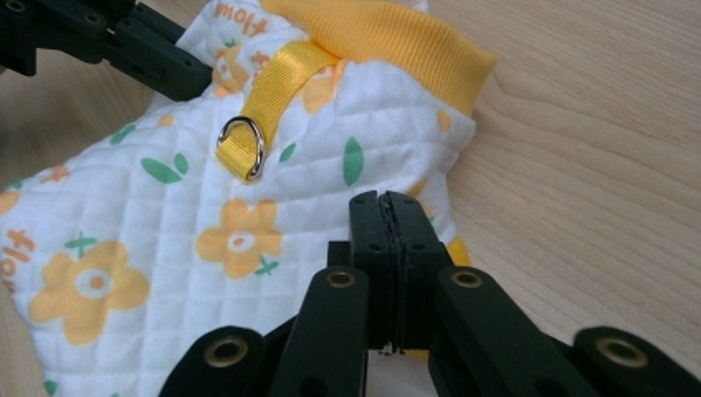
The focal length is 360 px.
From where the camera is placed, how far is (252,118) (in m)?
0.126

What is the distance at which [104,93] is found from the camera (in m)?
0.232

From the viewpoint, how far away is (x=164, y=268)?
0.377ft

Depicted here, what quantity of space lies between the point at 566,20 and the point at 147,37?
19.4 cm

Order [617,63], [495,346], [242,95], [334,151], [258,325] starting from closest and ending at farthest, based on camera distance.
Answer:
[495,346] → [258,325] → [334,151] → [242,95] → [617,63]

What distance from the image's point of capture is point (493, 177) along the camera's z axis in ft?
0.481

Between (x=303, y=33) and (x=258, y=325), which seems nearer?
(x=258, y=325)

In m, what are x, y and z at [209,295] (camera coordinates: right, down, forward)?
(-0.043, 0.029, 0.109)

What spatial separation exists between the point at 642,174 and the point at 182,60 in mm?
190

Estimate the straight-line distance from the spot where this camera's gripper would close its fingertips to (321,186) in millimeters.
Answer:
20

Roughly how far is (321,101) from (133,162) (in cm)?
6.8

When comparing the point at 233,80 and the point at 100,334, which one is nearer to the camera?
the point at 100,334

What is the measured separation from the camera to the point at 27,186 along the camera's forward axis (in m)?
0.119

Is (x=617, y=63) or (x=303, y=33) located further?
(x=617, y=63)

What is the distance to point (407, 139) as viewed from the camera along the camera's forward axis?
117 millimetres

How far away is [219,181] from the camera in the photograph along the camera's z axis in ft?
0.415

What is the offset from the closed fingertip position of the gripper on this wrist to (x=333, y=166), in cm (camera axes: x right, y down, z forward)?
(-1.4, -1.7, 0.2)

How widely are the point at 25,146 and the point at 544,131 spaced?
29.6 centimetres

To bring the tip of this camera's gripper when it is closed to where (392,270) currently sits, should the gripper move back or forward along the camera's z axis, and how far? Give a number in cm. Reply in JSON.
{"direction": "back", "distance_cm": 3.7}

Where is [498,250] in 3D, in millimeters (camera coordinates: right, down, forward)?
(55, 20, 133)

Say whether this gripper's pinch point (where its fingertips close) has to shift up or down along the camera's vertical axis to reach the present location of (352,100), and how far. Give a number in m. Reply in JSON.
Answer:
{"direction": "up", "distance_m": 0.038}

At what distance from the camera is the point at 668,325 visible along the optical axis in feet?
0.366

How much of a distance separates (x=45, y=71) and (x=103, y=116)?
0.293 feet

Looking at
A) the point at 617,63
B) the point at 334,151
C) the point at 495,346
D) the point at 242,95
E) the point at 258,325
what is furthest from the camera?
the point at 617,63

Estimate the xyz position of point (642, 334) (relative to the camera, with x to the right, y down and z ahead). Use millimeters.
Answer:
(92, 43, 112)

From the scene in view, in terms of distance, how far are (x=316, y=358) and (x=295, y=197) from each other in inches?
2.91

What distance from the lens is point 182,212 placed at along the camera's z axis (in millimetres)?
121
